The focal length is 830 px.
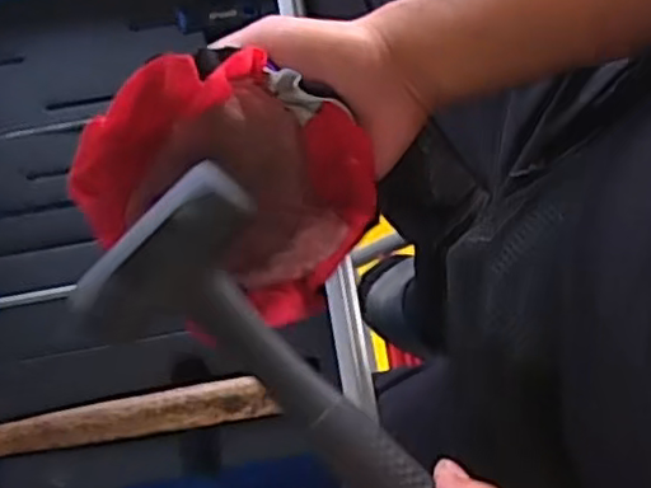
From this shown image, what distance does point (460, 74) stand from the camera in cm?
42.6

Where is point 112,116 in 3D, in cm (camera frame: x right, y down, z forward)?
(-10.1, -6.1, 39.7)

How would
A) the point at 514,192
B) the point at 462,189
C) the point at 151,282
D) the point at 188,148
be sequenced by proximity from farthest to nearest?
the point at 462,189
the point at 514,192
the point at 188,148
the point at 151,282

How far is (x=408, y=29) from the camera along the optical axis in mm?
423

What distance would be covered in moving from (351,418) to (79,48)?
42.9cm

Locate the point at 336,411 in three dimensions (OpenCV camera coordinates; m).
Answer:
(0.005, 0.074, 0.371)

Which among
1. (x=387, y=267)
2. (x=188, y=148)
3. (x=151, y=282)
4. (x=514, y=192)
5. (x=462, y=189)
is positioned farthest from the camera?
(x=387, y=267)

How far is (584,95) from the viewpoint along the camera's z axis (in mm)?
468

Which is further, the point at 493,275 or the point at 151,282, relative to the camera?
the point at 493,275

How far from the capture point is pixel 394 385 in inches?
32.89

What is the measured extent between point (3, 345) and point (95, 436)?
0.328 ft

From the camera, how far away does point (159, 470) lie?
0.62 meters

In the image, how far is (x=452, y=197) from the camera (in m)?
0.74

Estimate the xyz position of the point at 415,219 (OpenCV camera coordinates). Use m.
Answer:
(0.086, -0.024, 0.784)

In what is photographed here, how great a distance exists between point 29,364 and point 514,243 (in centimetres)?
38.8

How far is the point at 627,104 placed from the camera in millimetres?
431

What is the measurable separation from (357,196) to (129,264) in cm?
12.7

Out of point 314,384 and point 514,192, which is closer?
point 314,384

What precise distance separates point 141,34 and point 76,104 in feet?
0.25

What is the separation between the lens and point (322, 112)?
0.42 meters

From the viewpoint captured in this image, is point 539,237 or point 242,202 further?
point 539,237

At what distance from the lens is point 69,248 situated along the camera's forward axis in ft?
2.11

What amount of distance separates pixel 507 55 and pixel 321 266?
0.14m
